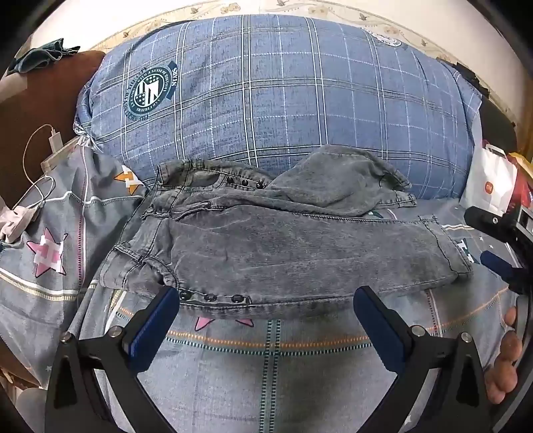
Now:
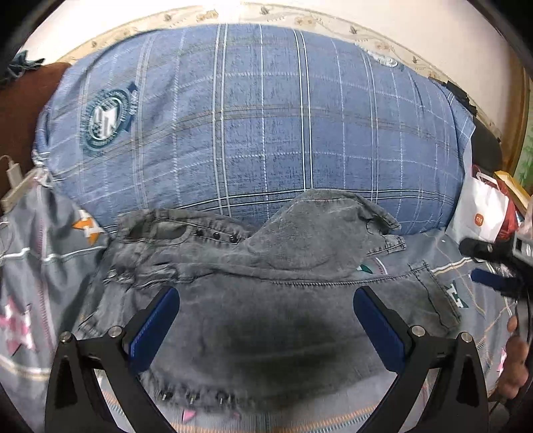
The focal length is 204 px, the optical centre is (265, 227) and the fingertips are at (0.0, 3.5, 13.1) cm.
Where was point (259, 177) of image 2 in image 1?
[281, 133]
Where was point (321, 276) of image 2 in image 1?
[335, 212]
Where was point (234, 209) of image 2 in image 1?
[260, 160]
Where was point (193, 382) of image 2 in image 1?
[212, 286]
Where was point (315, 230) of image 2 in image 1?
[330, 177]
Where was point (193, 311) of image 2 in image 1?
[220, 232]
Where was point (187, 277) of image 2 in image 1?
[218, 206]
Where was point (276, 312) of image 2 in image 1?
[294, 234]
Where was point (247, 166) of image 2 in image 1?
[271, 125]
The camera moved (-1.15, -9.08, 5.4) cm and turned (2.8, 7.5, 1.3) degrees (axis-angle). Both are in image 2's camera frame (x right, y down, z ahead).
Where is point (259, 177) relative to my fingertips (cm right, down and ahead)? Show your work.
Match in image 1: (281, 133)
Lens distortion: too large to triangulate
Estimated depth ≈ 36.5 cm
Right of the camera ≈ -1.1 cm
Down from the camera ≈ -9.1 cm
Offset = (right, down, depth) - fingertips = (-1.1, -9.1, 36.5) - (0.0, 3.5, 13.1) = (-1.1, -12.6, 23.4) cm
Is that point where the fingertips would close? no
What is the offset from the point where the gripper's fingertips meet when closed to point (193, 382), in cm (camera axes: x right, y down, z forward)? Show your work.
Match in image 1: (212, 286)
Lens distortion: too large to triangulate
Estimated depth ≈ 17.3 cm
Right of the camera ≈ -8.2 cm
Down from the camera ≈ 17.8 cm
Offset = (right, down, depth) - fingertips = (-8.2, 17.8, 17.3) - (0.0, 3.5, 13.1) = (-8.2, 14.3, 4.2) cm
Is that point where the fingertips would close? no
